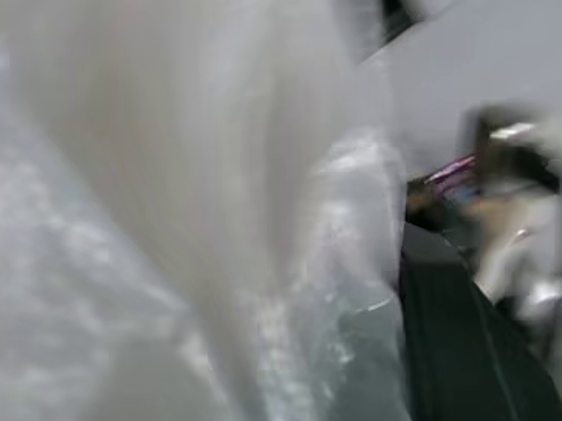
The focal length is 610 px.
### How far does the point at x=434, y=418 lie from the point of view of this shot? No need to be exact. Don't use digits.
six centimetres

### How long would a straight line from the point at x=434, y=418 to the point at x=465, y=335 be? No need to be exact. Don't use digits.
one centimetre

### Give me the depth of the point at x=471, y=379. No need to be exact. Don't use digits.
six centimetres

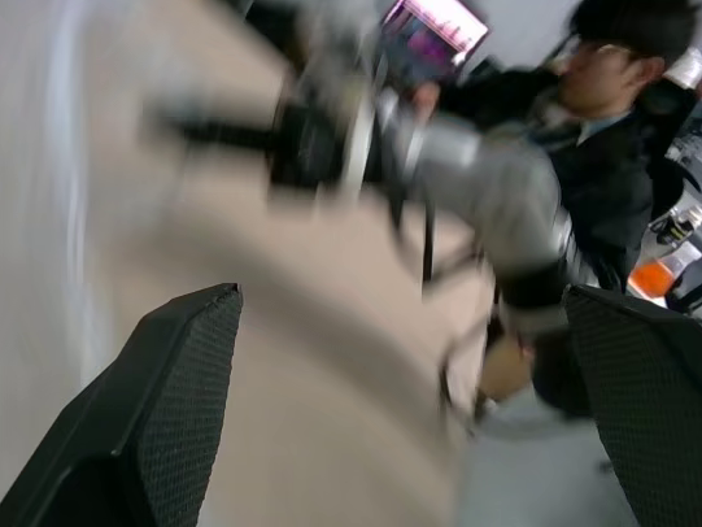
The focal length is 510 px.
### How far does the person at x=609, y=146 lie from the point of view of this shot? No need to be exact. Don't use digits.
ninety-eight centimetres

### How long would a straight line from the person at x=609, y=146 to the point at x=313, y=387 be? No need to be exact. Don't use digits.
eighty-nine centimetres

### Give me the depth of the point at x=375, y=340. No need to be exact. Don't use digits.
forty-one centimetres

